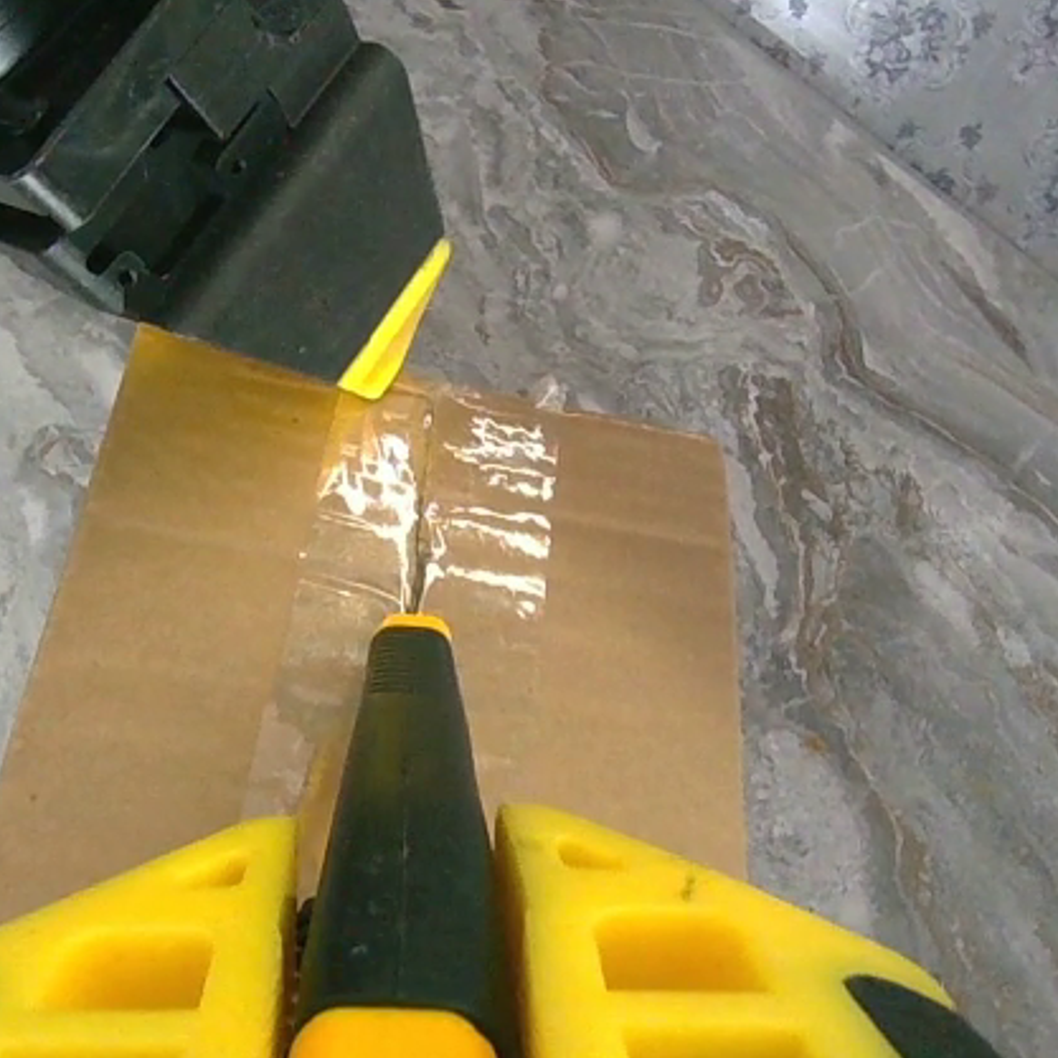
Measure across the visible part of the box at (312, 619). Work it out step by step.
Real size ≈ 13.0 cm
Edge pixels: (43, 634), (729, 597)
Size in pixels = √((729 − 43)² + (634 − 597)²) = 687 px
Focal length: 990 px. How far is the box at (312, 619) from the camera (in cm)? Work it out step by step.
Distance from the camera = focal length × real size / size in pixels = 990 × 13.0 / 687 = 18.7 cm
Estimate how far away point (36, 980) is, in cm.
6.1
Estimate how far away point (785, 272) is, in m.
0.47
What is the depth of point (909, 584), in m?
0.40
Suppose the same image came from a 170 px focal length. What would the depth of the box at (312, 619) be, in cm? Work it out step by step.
Distance from the camera = focal length × real size / size in pixels = 170 × 13.0 / 687 = 3.2 cm
